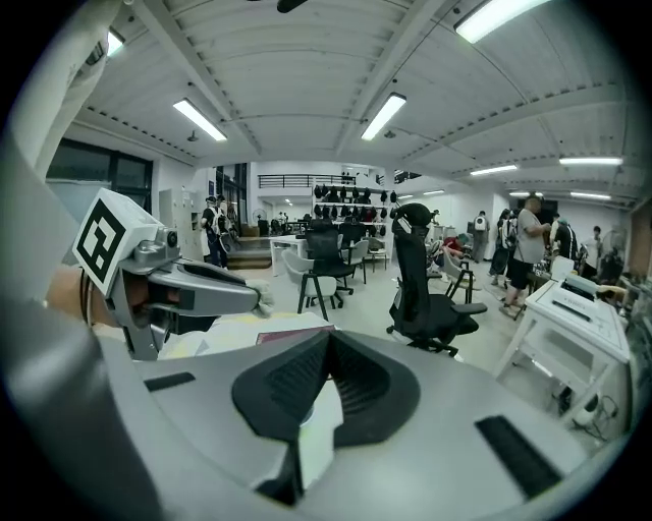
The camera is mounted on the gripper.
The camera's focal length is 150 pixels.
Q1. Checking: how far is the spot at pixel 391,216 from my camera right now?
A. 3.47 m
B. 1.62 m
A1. A.

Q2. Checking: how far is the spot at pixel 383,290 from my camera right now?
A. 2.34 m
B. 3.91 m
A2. A.

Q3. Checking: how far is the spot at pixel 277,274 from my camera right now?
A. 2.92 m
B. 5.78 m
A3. A.

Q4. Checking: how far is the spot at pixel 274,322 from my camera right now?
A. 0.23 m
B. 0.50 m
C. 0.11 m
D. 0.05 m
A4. B.

